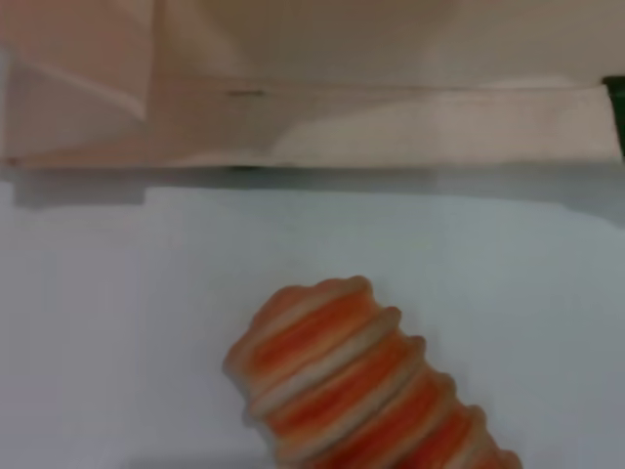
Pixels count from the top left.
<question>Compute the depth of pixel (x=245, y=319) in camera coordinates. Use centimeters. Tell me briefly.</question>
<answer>Looks like 21.2 cm.</answer>
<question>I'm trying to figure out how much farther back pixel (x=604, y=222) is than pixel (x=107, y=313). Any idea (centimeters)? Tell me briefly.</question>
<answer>3.6 cm farther.</answer>
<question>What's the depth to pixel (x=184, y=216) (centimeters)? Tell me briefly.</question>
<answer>Depth: 21.2 cm.</answer>
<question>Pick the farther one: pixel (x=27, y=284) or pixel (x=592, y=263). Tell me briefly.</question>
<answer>Pixel (x=592, y=263), I'd say.</answer>
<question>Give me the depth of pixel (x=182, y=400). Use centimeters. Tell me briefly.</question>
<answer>Estimated at 20.6 cm.</answer>
